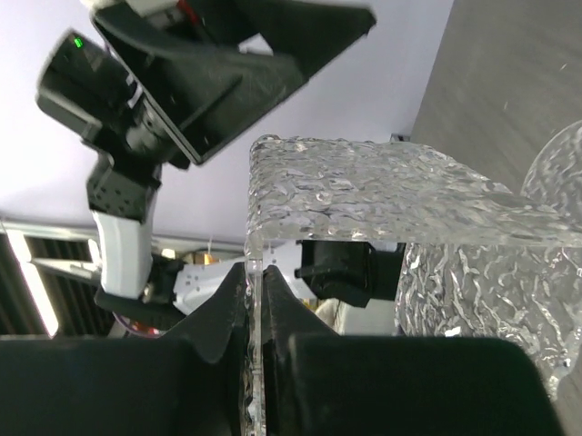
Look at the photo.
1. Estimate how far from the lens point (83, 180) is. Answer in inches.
Point (83, 180) sits about 29.2in away.
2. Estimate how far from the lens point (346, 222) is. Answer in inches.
Point (346, 222) sits about 4.6in away.
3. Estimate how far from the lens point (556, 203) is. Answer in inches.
Point (556, 203) sits about 11.3in away.
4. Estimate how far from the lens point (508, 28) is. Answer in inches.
Point (508, 28) sits about 14.9in away.
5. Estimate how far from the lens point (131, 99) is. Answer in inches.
Point (131, 99) sits about 12.4in away.
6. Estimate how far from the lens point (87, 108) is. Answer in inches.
Point (87, 108) sits about 11.8in away.
